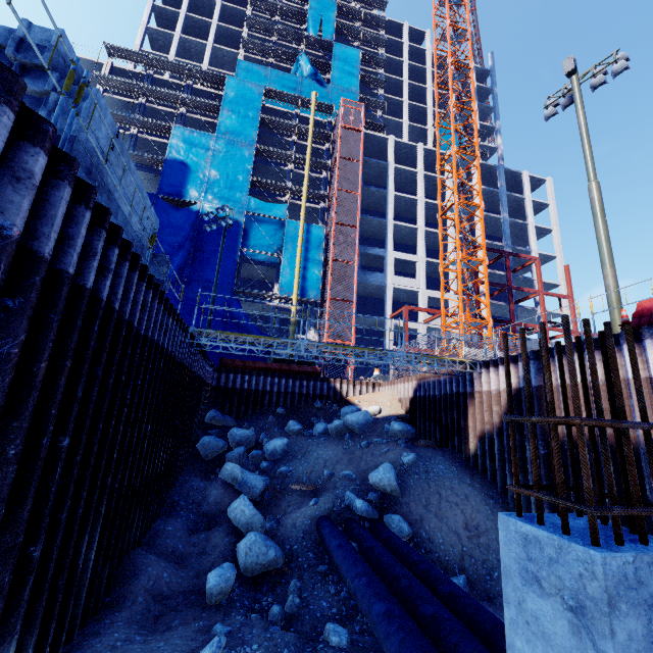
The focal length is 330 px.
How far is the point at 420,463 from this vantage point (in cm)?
1403

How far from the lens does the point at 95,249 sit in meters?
4.54

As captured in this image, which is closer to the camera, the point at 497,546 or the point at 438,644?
the point at 438,644

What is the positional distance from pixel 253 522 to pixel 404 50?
66.1 m

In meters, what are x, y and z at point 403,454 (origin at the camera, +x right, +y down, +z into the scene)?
(3.36, 5.59, 14.25)

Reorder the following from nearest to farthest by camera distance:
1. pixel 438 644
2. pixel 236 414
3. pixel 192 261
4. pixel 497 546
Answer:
pixel 438 644, pixel 497 546, pixel 236 414, pixel 192 261

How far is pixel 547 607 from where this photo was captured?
1.60 meters

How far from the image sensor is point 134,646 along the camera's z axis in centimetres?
540

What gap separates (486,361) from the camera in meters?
13.7

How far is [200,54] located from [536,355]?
56.0 metres

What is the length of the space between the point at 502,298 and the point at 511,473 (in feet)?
123

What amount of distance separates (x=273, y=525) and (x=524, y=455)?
9103 mm

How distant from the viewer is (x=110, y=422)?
5.80 m

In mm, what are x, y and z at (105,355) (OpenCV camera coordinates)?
(-3533, 465, 5223)

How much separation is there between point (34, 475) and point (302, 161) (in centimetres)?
3773

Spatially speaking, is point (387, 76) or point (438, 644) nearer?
point (438, 644)

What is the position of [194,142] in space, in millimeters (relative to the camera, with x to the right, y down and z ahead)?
(-13076, -18226, 32312)

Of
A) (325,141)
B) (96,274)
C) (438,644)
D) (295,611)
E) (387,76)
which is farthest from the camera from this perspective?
(387,76)

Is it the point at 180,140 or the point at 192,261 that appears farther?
the point at 180,140

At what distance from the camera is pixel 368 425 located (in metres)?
18.5

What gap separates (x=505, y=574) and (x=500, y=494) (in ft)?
40.5

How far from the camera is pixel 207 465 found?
15.2m

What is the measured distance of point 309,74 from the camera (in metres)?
42.9
